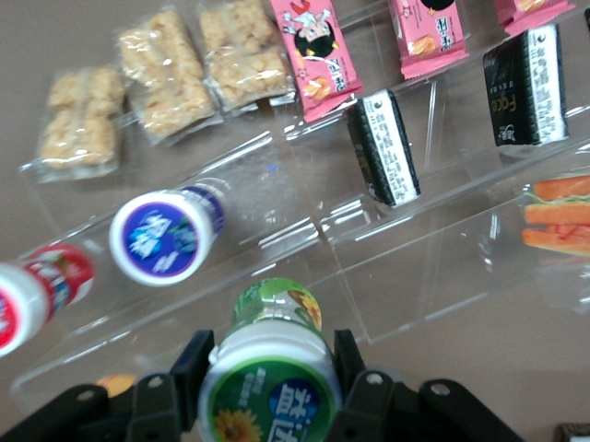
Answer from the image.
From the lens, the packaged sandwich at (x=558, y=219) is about 0.212 m away.
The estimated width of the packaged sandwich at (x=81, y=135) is 0.065 m.
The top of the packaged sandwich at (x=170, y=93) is 0.055 m above the table.
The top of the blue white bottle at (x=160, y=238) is 0.171 m above the table.
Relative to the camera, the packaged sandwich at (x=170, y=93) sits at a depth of 0.313 m.
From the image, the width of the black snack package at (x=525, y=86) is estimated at 0.050 m.
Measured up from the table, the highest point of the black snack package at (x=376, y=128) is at 0.145 m.
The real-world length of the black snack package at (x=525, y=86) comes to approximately 0.070 m.
